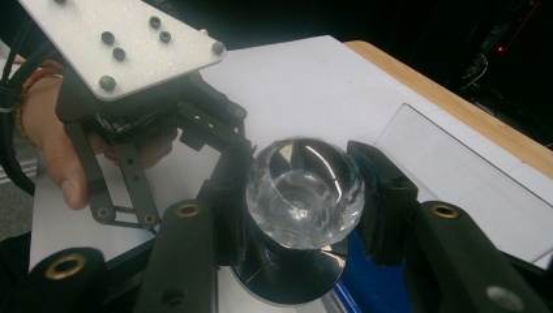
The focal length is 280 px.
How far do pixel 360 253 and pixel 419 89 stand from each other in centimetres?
36.8

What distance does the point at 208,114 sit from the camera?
0.19 m

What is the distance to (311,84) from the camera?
430 millimetres

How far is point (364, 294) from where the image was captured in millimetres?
199

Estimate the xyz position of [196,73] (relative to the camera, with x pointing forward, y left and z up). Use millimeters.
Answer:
(184, 52, 54)

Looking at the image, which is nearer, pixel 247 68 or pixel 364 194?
pixel 364 194

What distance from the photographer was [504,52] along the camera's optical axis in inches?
64.24

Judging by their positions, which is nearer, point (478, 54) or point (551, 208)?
point (551, 208)

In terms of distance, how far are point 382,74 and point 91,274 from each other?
0.50 m

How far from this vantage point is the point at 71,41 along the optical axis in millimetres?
109

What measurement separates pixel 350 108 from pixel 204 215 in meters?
0.35

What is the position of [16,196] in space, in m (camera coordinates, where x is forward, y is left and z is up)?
(0.983, 0.907, -0.140)

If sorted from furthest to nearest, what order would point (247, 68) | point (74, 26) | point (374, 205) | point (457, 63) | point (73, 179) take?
point (457, 63) > point (247, 68) > point (73, 179) > point (74, 26) > point (374, 205)

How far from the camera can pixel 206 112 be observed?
190 millimetres

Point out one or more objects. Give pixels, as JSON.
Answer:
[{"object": "clear faceted glass ball", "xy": [303, 191]}]

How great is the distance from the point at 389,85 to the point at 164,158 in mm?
352

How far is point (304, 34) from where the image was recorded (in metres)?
1.29

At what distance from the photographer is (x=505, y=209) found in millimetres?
191
